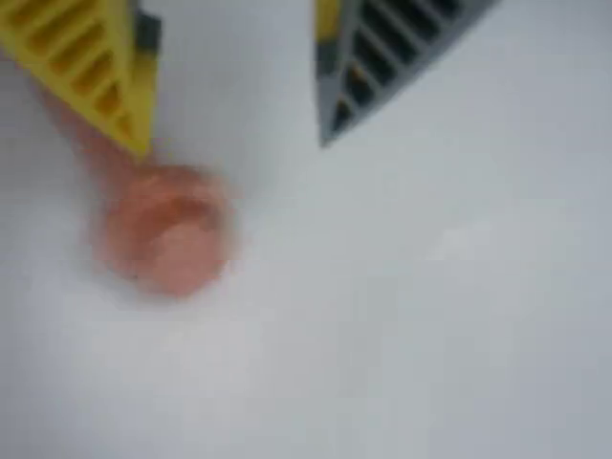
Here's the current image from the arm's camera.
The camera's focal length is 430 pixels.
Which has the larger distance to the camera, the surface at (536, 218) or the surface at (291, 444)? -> the surface at (291, 444)
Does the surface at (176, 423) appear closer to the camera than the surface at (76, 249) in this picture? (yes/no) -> no
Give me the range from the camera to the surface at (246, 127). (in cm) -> approx. 15.3 cm
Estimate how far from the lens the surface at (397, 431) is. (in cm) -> approx. 21.2 cm
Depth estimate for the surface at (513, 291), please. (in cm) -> approx. 18.9 cm
